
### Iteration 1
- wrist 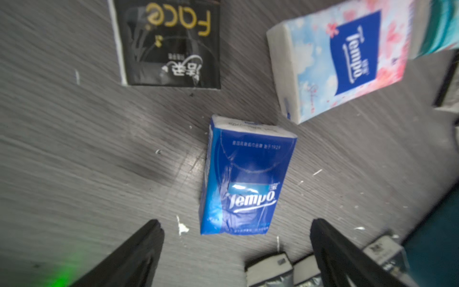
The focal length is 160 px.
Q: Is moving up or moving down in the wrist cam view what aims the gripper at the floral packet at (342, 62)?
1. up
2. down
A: 1.

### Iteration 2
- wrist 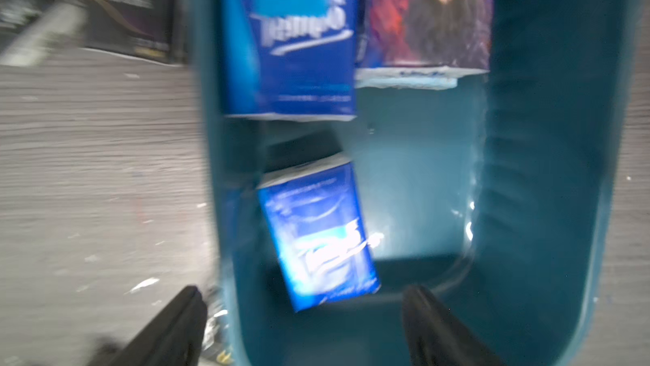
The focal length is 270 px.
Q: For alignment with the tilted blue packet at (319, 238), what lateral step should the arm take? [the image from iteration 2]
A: 1.1 centimeters to the right.
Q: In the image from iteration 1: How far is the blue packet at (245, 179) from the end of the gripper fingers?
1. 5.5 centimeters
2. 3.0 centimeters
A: 2.

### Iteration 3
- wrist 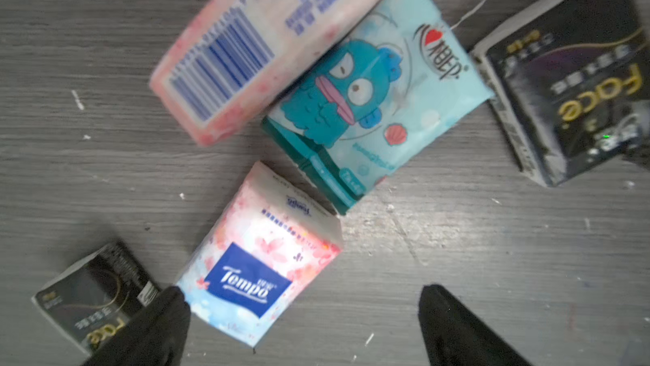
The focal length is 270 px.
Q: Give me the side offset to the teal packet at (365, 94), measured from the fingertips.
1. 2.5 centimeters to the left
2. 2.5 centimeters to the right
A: 2.
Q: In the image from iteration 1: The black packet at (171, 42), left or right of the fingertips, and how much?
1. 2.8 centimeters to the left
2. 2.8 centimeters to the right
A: 1.
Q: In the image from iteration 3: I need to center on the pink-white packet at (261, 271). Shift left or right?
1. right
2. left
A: 2.
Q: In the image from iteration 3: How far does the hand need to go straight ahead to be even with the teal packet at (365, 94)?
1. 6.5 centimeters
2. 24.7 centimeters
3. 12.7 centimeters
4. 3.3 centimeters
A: 4.
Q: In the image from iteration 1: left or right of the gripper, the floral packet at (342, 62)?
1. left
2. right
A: 2.
